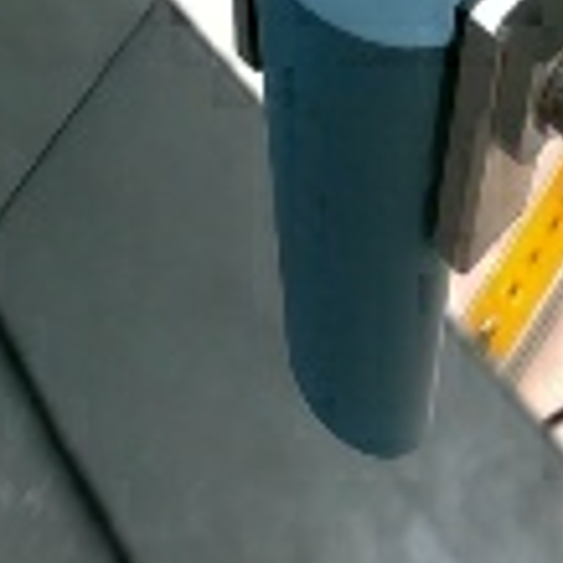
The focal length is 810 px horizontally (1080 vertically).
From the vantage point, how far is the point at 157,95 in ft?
1.767

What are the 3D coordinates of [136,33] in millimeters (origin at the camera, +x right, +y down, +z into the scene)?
(-101, -131, 573)

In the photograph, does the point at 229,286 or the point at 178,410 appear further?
the point at 229,286

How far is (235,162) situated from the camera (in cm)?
50.9

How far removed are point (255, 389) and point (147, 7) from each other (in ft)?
0.877

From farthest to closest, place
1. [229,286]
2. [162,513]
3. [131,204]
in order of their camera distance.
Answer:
1. [131,204]
2. [229,286]
3. [162,513]

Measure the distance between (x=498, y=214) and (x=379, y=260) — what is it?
23 mm

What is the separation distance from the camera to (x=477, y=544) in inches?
15.15

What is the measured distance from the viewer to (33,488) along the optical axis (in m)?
0.386

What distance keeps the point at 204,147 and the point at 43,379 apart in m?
0.153

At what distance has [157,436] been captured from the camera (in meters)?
0.411

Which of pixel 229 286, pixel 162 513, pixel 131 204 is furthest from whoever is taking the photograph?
pixel 131 204

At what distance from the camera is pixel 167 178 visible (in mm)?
502

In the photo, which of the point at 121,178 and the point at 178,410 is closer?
the point at 178,410

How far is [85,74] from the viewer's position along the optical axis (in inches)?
21.38

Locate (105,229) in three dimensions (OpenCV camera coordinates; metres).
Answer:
(-0.102, -0.023, 0.481)

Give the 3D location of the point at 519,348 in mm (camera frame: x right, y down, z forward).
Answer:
(149, 31, 500)

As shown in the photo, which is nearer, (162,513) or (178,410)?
(162,513)

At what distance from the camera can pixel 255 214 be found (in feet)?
1.605

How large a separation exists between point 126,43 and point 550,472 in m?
0.353

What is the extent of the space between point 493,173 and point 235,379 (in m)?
0.322

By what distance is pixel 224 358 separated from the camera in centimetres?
43.5

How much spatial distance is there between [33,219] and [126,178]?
5.8 centimetres
